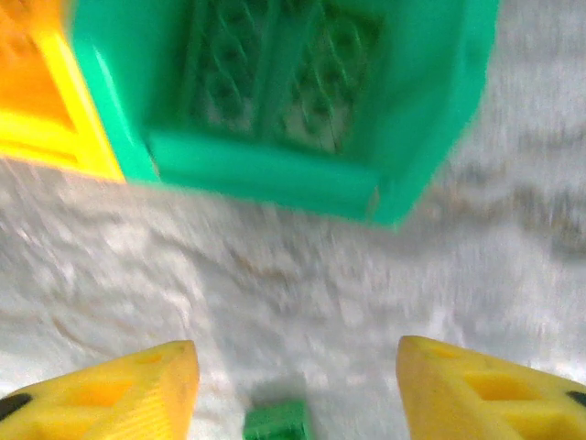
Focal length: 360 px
Query: how much further forward from the fingertips to the green lego near [286, 421]
A. 45 mm
B. 93 mm
C. 21 mm
Result: A
Query: How far is the yellow bin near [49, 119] in front of your fingers, counting only the direction they point?
A. 134 mm
B. 37 mm
C. 71 mm
Result: C
Query: Tell me whether the yellow bin sits left of the fingers.
A. Yes
B. No
Result: A
Query: What up/down adjustment of the end effector, in its own frame, centers it on the yellow bin?
A. up: 49 mm
B. down: 49 mm
Result: A
Query: aligned with the green lego near [286, 421] within 40 mm?
A. Yes
B. No
Result: B
